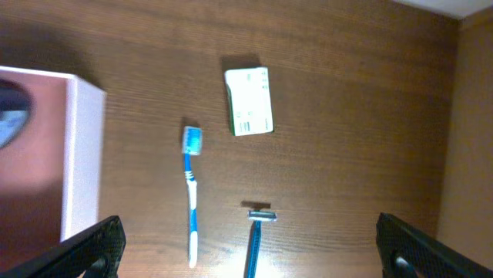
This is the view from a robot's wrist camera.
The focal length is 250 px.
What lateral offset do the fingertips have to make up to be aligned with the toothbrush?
6.9 centimeters left
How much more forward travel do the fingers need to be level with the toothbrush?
23.1 centimeters
